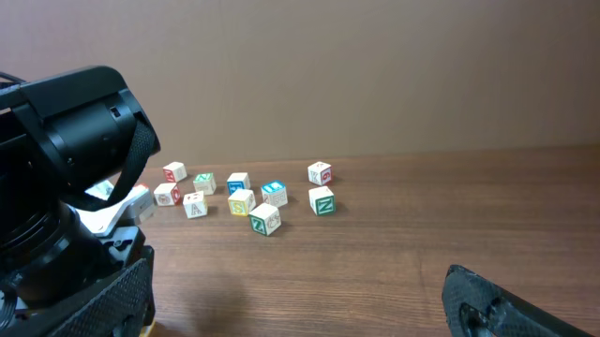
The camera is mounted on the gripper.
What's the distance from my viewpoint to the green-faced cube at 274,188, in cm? Looks like 47.6 cm.
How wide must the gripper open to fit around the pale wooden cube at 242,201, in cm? I'd estimate 4.1 cm.
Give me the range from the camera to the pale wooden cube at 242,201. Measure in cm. About 46.2 cm.
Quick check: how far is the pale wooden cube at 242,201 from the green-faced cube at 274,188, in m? Close to 0.053 m.
